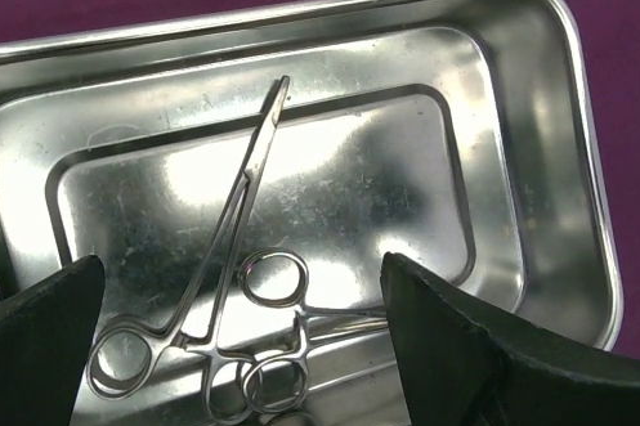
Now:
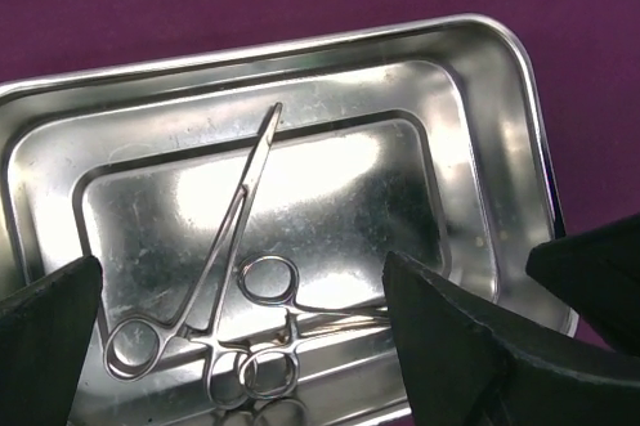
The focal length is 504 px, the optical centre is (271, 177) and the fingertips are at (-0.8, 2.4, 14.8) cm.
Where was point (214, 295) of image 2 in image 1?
[213, 298]
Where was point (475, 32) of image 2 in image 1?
out of view
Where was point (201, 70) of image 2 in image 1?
[194, 37]
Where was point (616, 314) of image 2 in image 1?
out of view
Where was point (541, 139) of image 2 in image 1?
[586, 118]
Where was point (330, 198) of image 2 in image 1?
[343, 186]
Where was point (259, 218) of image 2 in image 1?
[263, 210]
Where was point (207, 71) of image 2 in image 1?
[202, 38]
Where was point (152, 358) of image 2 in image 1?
[143, 371]
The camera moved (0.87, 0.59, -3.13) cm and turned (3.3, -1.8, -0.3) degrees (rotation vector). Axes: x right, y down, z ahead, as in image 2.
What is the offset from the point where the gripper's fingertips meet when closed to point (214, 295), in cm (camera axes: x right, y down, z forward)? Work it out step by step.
Same point in image 1: (213, 298)
Lens distortion: small
With the camera's turn undone = (213, 298) rotated by (-3.3, 1.8, 0.3) degrees = (227, 328)
Disparity in y = 328 - 295 = 33 px
Pixels from centre = 328 - 177 = 151 px
Depth = (focal length * move down - pixels from centre * move ahead) / disparity = (504 * 0.59 - 151 * (-3.13)) / 33 = (297.36 - (-472.63)) / 33 = 769.99 / 33 = 23.3 cm
Right of the camera = (x - centre x) * depth / focal length = (214 - 271) * 23.3 / 504 = -2.6 cm
Down from the camera = (y - centre y) * depth / focal length = (295 - 177) * 23.3 / 504 = 5.5 cm
Offset = (right, down, depth) - fingertips = (-2.6, 5.5, 23.3) - (-0.8, 2.4, 14.8) = (-1.8, 3.1, 8.5) cm
Between the fingers? no
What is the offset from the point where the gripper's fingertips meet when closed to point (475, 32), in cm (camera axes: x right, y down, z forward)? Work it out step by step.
Same point in image 1: out of view, so can't triangulate
Estimated depth ≈ 22.8 cm
Right of the camera = (x - centre x) * depth / focal length = (475 - 271) * 22.8 / 504 = 9.2 cm
Down from the camera = (y - centre y) * depth / focal length = (32 - 177) * 22.8 / 504 = -6.6 cm
Offset = (right, down, depth) - fingertips = (9.2, -6.6, 22.8) - (-0.8, 2.4, 14.8) = (10.0, -9.0, 8.0) cm
Between the fingers? no
